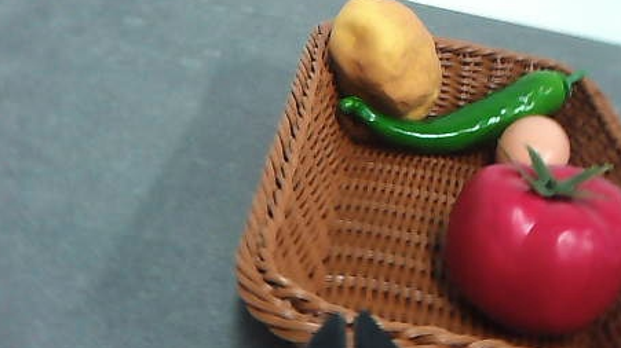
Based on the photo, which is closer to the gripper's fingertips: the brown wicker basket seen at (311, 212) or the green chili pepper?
brown wicker basket

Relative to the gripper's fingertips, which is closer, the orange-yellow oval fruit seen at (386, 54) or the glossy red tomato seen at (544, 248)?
glossy red tomato

